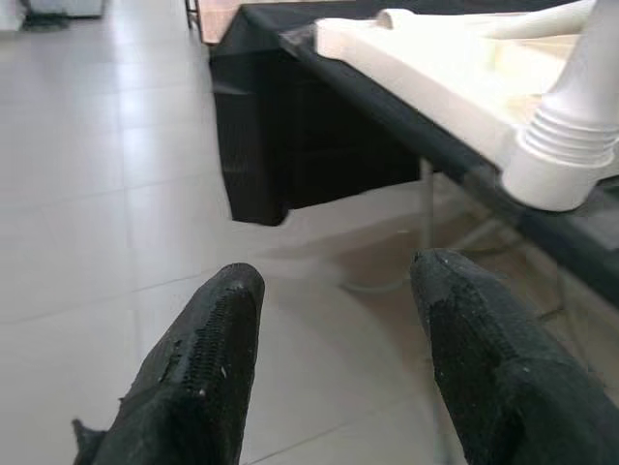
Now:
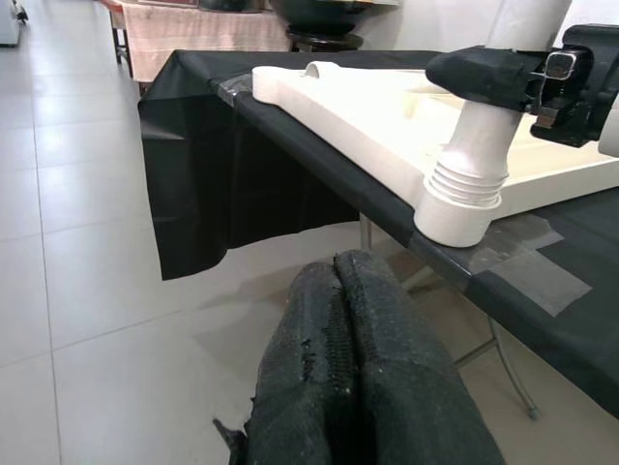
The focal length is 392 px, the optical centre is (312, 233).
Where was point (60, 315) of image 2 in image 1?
[140, 262]
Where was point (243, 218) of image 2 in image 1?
[305, 175]
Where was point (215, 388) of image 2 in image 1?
[275, 336]
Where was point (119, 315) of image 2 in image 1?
[191, 265]
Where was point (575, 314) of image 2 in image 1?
out of view
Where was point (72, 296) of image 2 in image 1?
[150, 246]
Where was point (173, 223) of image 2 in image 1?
[239, 178]
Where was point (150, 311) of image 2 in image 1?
[218, 263]
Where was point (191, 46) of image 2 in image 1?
[258, 4]
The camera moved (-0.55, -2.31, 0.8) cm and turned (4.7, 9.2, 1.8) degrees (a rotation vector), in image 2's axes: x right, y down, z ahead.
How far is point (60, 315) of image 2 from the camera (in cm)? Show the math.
Same point in image 1: (140, 262)
Lens distortion: small
Without the rotation = (140, 262) rotated by (-4.7, -9.2, -1.8) degrees = (58, 306)
Disparity in y = 306 - 315 = -9 px, too small to triangulate
Depth by eye: about 95.5 cm
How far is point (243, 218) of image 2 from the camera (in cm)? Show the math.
Same point in image 1: (305, 175)
Lens distortion: small
Without the rotation = (305, 175) rotated by (-4.7, -9.2, -1.8) degrees = (240, 208)
Disparity in y = 208 - 218 = -10 px
Pixels from centre = 208 - 233 = -25 px
Depth = (focal length * move down - pixels from centre * move ahead) / disparity = (392 * (-2.31) - (-25) * 0.8) / (-10) = (-905.52 - (-20)) / (-10) = -885.52 / (-10) = 88.6 cm
